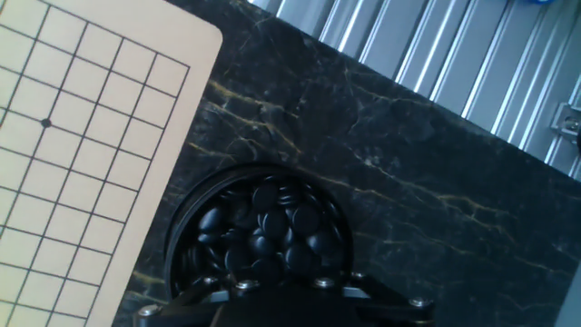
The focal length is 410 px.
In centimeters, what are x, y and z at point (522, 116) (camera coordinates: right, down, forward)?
(22.2, -4.1, 39.9)

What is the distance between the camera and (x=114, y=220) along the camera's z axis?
0.28m

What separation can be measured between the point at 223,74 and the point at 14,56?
0.420ft

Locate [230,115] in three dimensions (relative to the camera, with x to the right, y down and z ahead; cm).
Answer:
(-4.6, -3.2, 30.1)

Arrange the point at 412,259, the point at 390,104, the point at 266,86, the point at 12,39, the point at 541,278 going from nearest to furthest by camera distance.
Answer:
the point at 12,39, the point at 266,86, the point at 390,104, the point at 412,259, the point at 541,278

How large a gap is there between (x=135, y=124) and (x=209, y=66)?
65 millimetres

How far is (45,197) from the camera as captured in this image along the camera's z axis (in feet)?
0.88

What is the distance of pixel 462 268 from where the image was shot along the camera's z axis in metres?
0.40

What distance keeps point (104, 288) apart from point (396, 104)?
26.5 centimetres

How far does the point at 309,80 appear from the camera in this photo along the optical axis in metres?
0.32

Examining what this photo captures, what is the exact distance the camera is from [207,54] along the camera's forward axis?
0.952 feet

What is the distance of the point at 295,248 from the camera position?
285 millimetres

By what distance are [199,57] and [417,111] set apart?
0.19m

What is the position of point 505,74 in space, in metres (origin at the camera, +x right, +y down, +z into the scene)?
(0.199, -0.079, 0.386)

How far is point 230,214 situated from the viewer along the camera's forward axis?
26.9 centimetres

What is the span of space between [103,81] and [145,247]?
0.385 feet

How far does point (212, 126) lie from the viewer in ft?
0.98

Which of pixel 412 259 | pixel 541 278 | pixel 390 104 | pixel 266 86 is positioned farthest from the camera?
pixel 541 278

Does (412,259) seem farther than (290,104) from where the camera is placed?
Yes

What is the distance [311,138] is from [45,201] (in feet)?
0.62

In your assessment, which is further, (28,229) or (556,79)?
(556,79)

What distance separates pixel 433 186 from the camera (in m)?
0.37

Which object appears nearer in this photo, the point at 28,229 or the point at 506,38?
the point at 28,229
